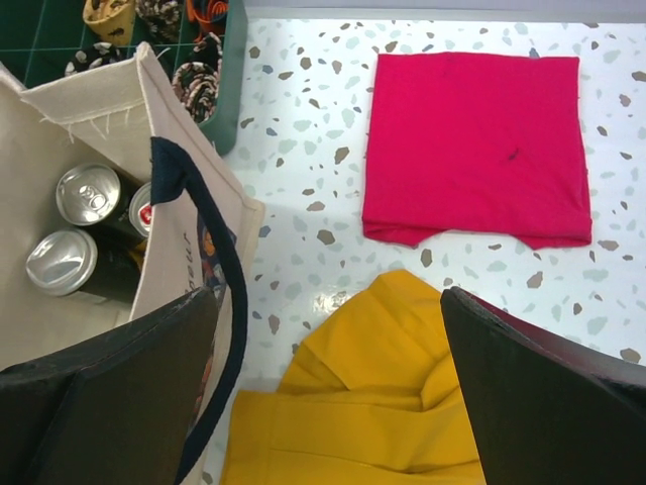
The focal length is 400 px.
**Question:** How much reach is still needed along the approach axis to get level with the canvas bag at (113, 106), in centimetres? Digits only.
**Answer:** 13.5

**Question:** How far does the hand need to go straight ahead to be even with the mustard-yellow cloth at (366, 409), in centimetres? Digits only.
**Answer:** 3.4

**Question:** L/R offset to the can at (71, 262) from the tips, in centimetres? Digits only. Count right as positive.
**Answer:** -19.9

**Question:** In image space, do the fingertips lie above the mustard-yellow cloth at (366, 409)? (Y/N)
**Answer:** Y.

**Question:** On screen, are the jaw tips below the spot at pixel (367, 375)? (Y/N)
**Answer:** N.

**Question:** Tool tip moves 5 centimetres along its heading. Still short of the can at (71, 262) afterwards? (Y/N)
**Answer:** Y.

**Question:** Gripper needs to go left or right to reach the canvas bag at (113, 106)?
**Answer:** left

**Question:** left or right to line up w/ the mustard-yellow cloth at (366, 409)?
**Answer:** right

